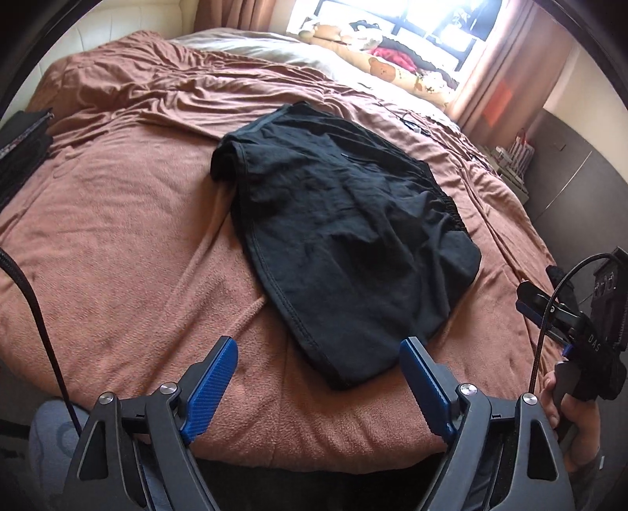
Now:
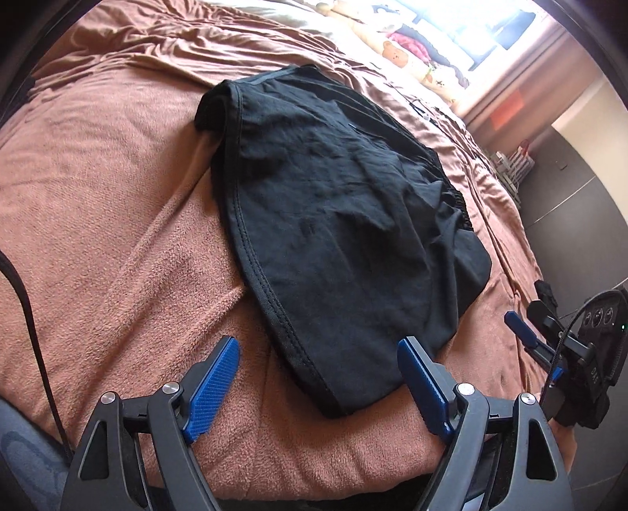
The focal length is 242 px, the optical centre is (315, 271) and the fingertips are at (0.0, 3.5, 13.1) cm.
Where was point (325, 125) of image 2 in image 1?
[318, 162]
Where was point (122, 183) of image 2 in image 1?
[162, 230]
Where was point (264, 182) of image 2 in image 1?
[273, 219]
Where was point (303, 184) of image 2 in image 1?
[304, 216]
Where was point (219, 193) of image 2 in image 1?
[240, 232]
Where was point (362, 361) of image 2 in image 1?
[360, 345]
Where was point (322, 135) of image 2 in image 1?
[316, 171]
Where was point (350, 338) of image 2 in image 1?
[348, 327]
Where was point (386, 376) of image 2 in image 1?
[382, 356]
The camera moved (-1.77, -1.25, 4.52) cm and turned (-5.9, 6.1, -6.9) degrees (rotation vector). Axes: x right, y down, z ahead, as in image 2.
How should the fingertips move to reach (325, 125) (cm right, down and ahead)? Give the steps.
Match in image 1: (318, 162)
Lens distortion: large, but it has little effect on this depth
Without the rotation = (318, 162) rotated by (5.9, -6.1, 6.9) degrees = (307, 130)
Shift in x = 307 - 325 = -18 px
Pixels from centre = 307 - 315 = -8 px
Depth = (focal length * move right - pixels from centre * move ahead) / shift = (242 * (-1.77) - (-8) * 4.52) / (-18) = (-428.34 - (-36.16)) / (-18) = -392.18 / (-18) = 21.8 cm
Right of the camera ~ 1.0 cm
Down from the camera ~ -15.2 cm
Offset = (right, down, depth) - fingertips = (1.0, -15.2, 21.8) - (0.0, 3.5, 13.1) = (1.0, -18.7, 8.7) cm
Between the fingers? no
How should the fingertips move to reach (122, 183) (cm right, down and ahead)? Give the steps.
Match in image 1: (162, 230)
Lens distortion: too large to triangulate
Estimated depth ~ 12.0 cm
Right of the camera ~ -13.6 cm
Down from the camera ~ -6.2 cm
Offset = (right, down, depth) - fingertips = (-13.6, -6.2, 12.0) - (0.0, 3.5, 13.1) = (-13.6, -9.7, -1.1) cm
Between the fingers? no
